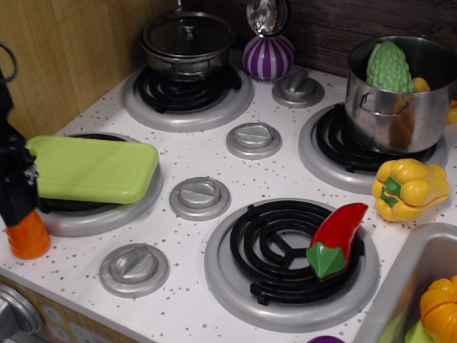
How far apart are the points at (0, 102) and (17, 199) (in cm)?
6.0
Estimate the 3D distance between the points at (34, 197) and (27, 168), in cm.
4.1
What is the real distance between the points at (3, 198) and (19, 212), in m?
0.023
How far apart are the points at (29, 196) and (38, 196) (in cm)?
0.6
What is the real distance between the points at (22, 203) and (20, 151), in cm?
4.9
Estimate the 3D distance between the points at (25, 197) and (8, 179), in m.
0.031
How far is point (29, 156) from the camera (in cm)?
37.4
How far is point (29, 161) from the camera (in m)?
0.367
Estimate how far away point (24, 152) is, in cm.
36.9
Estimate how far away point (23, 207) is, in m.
0.394
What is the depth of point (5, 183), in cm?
36.2
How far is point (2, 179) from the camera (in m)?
0.359
